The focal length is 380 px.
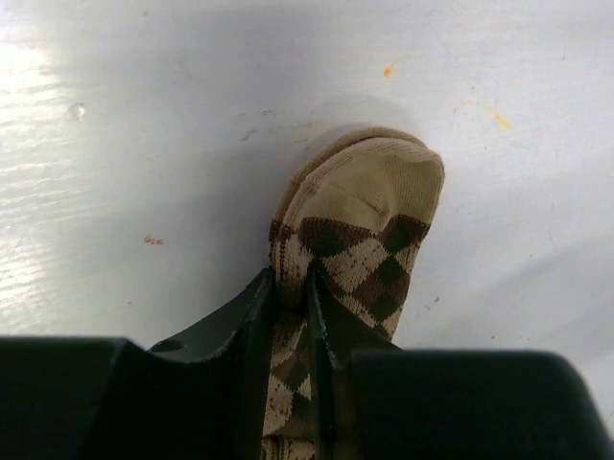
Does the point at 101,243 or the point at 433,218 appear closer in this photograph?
the point at 101,243

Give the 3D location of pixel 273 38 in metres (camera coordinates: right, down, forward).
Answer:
(-0.010, -0.064, 0.123)

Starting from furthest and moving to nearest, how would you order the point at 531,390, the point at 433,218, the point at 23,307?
1. the point at 433,218
2. the point at 23,307
3. the point at 531,390

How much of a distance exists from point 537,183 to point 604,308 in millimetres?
158

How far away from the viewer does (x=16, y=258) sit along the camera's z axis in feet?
0.37

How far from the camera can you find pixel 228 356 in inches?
2.63

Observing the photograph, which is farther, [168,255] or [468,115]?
[468,115]

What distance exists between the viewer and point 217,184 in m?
0.13

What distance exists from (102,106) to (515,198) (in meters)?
0.20

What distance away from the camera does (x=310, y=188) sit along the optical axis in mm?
138

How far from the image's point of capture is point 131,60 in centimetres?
10.9

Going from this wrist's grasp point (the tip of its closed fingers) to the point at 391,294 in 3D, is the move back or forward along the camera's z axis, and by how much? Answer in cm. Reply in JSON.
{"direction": "forward", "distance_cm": 2.2}

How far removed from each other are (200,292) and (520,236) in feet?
0.59

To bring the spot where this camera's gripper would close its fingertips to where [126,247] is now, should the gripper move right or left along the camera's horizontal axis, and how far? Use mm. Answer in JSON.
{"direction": "left", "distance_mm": 55}

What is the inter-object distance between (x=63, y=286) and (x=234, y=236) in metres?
0.06

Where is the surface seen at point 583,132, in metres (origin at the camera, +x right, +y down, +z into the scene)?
(0.154, -0.055, 0.206)

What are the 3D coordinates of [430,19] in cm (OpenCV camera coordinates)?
(4.8, -8.3, 14.4)

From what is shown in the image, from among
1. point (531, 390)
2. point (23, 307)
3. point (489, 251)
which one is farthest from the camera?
point (489, 251)

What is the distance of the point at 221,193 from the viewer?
0.13 m

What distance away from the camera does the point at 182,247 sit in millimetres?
134

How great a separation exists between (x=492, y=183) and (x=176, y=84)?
155 mm

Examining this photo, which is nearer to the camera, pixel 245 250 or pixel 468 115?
pixel 245 250

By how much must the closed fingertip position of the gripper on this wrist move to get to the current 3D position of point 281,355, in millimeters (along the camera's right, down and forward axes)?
(-4, 31, 1)

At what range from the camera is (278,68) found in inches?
5.00

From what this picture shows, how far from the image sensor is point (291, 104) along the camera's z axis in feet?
0.44

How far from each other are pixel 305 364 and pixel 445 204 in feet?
0.33

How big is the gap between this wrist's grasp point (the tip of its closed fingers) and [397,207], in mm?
54
